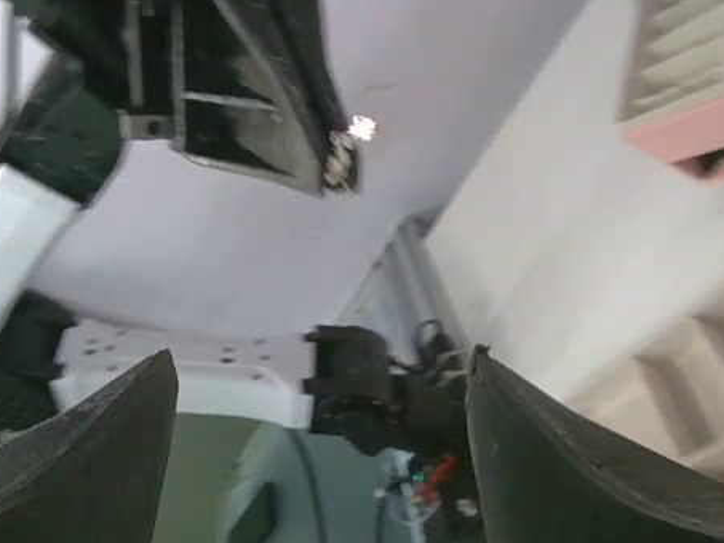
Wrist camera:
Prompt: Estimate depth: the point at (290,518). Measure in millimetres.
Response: roughly 841 millimetres

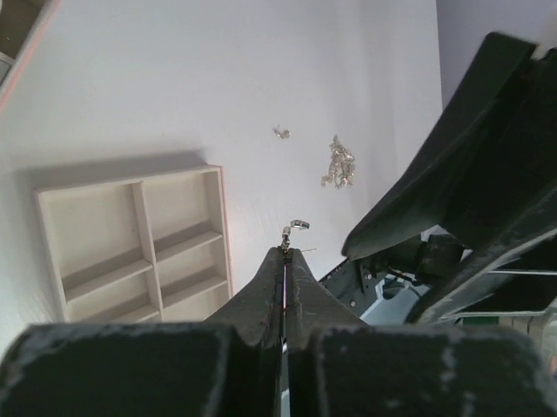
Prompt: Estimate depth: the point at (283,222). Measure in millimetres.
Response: roughly 505 millimetres

